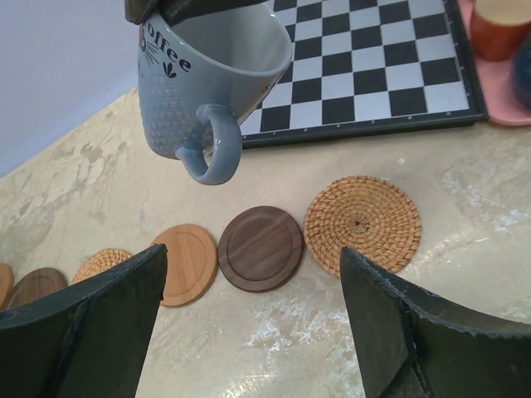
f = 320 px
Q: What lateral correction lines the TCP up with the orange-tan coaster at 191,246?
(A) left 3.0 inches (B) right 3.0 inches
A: A
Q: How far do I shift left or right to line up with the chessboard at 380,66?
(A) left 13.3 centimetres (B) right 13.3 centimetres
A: B
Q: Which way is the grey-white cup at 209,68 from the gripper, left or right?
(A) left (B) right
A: A
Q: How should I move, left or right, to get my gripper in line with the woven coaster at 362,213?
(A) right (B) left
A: A
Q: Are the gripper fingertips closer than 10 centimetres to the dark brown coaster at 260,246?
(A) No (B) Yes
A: A
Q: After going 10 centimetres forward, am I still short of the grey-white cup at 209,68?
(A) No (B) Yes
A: A
